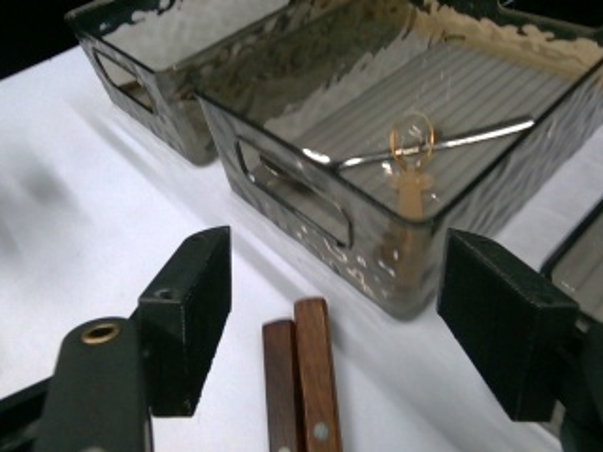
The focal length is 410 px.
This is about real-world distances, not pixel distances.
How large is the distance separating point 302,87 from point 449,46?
162 mm

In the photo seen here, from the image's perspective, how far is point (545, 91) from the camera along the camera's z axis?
300 mm

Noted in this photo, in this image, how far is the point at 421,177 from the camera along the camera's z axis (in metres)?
0.259

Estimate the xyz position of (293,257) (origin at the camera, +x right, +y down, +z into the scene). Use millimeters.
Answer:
(-5, 18, 233)

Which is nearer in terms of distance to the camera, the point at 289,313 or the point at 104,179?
the point at 289,313

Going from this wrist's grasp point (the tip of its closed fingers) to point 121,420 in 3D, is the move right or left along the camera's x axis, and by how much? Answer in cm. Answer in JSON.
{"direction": "left", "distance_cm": 2.9}

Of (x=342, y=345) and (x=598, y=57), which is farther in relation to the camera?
(x=598, y=57)

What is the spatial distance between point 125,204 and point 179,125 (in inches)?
2.67

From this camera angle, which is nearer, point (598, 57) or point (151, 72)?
point (151, 72)

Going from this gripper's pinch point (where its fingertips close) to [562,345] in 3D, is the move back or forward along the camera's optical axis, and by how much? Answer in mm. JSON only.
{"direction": "back", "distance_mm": 44}

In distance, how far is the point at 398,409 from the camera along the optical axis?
0.175 meters

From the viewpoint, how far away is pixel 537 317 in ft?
0.219

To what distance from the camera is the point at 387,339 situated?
0.196 meters

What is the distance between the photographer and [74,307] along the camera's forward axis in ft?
0.763

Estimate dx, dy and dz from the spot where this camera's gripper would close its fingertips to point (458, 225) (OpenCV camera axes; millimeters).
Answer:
(57, -7, 55)

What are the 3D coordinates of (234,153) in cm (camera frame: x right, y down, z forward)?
(-3.7, -4.1, 22.9)

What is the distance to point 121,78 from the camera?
352mm

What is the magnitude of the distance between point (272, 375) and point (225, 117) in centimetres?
12.8

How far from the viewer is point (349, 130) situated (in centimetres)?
30.1

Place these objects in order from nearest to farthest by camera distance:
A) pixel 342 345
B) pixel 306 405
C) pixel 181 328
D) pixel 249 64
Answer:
pixel 181 328 < pixel 306 405 < pixel 342 345 < pixel 249 64

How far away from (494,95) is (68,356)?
0.325 meters

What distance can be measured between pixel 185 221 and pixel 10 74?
375 millimetres

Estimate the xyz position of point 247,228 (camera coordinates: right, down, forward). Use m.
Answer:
(-0.033, 0.002, 0.253)

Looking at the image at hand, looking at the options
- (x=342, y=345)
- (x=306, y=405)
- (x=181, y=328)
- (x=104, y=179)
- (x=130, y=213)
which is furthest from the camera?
(x=104, y=179)

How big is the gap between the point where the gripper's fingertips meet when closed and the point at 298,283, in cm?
11.3

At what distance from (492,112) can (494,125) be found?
16 millimetres

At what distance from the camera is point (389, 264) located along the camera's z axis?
172 millimetres
